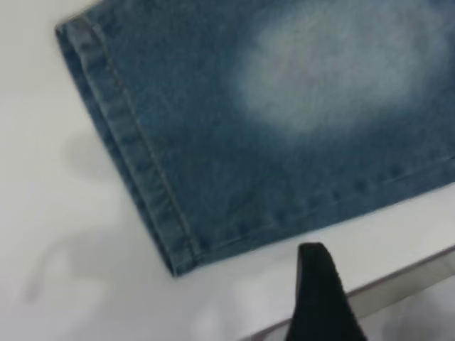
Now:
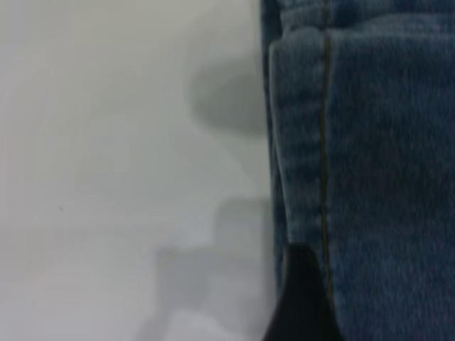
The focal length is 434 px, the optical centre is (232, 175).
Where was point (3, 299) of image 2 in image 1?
out of view
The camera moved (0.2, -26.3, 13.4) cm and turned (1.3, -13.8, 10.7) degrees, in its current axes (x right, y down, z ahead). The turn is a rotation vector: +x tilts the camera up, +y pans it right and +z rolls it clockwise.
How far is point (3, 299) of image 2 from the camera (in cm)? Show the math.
Same point in image 1: out of view, so can't triangulate
Depth ≈ 16.7 cm
